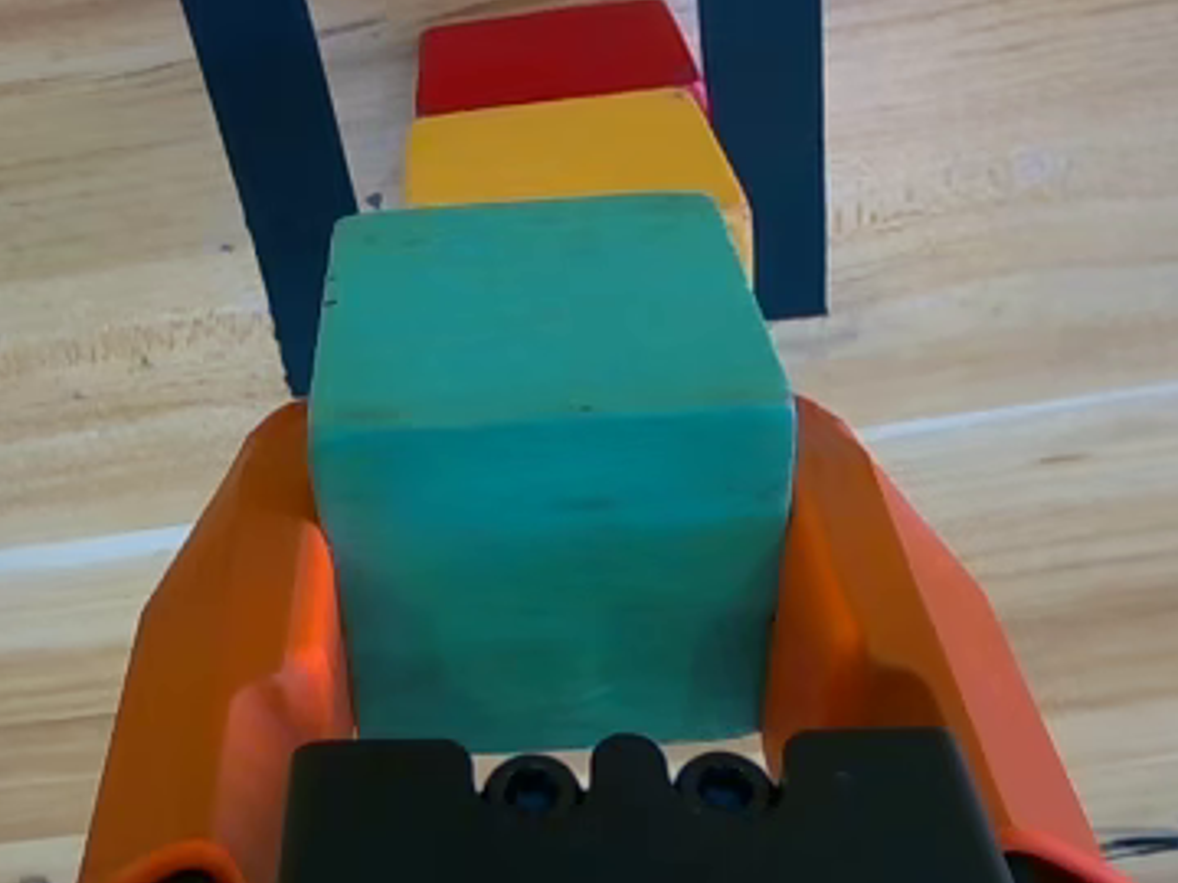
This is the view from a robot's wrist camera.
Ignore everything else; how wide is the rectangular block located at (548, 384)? 40 millimetres
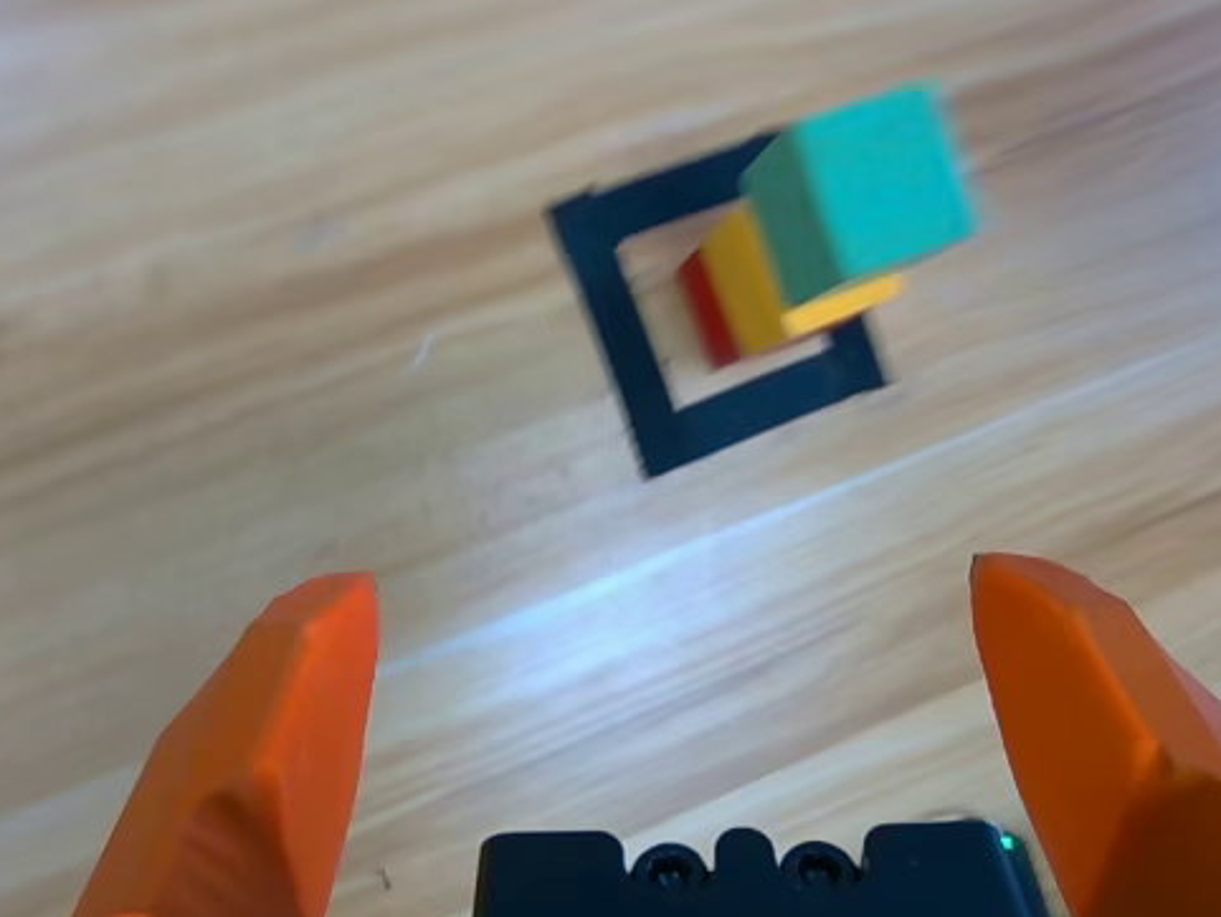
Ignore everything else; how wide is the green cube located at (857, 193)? 52 millimetres
